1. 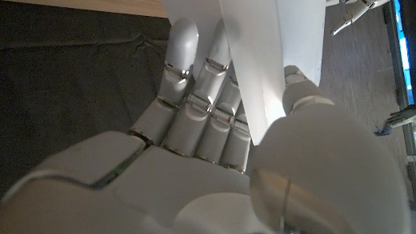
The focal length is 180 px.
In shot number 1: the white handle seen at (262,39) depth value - 3.7 inches
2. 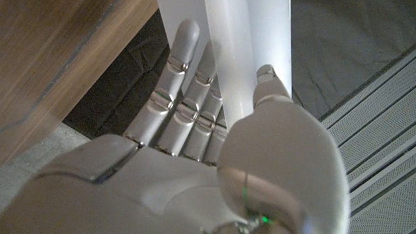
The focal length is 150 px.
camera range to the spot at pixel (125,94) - 24.1 inches
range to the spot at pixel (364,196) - 40.9 inches
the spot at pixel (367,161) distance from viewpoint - 44.6 inches
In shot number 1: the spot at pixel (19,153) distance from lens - 17.2 inches
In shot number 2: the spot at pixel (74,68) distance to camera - 13.7 inches
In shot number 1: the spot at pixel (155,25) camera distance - 18.9 inches
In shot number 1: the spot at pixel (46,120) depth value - 18.5 inches
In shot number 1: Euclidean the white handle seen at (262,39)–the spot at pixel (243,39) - 0.4 inches
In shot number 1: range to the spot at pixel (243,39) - 3.8 inches
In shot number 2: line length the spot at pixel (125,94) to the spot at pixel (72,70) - 10.3 inches
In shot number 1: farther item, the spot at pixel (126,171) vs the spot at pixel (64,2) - the spot at pixel (64,2)
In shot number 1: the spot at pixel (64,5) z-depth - 13.2 inches
